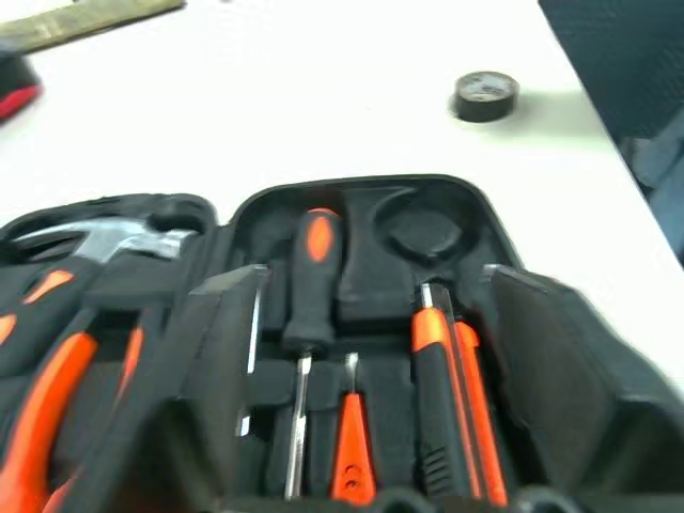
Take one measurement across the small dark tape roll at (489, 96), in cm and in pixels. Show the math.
True span ≈ 4.6 cm
Endpoints: (454, 96), (516, 96)
Span in the image = 516 - 454 = 62 px
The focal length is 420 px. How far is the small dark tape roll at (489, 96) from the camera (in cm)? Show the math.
Distance from the camera = focal length · true span / span in the image = 420 · 4.6 / 62 = 31.2 cm
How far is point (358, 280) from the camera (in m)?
0.20
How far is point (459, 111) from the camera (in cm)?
32.6
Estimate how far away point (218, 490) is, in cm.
7.4
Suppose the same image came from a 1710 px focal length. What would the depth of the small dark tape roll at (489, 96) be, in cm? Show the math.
Distance from the camera = focal length · true span / span in the image = 1710 · 4.6 / 62 = 126.9 cm
